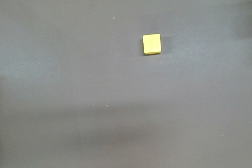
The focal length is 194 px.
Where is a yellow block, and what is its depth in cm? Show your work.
Location: (151, 44)
Opposite edges: (151, 34), (152, 54)
Size in pixels = √((152 − 151)² + (54 − 34)²) = 20 px
Real size ≈ 5.7 cm
Distance = focal length × real size / size in pixels = 194 × 5.7 / 20 = 55.3 cm
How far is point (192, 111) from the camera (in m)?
0.62
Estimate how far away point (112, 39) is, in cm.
60.2
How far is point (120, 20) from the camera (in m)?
0.59
